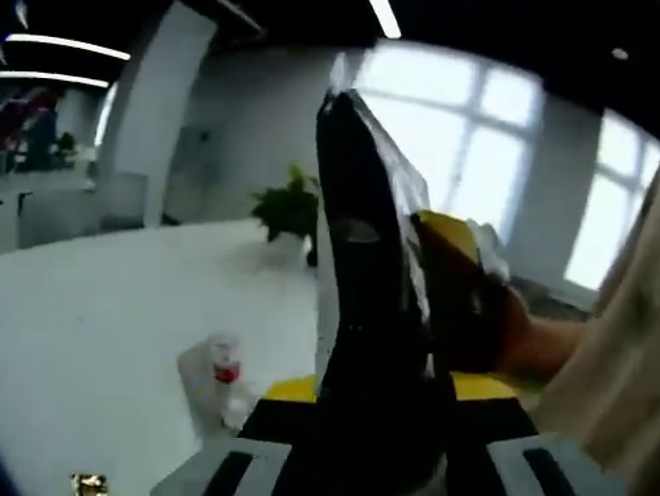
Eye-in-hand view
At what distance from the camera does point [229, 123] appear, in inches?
106.7 inches
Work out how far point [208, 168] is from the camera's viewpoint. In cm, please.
286.3 centimeters
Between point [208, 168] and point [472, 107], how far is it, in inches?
107.1 inches
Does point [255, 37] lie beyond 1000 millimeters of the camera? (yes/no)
Yes
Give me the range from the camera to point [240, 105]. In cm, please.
264.8 centimeters
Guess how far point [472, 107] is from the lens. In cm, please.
189.9 centimeters
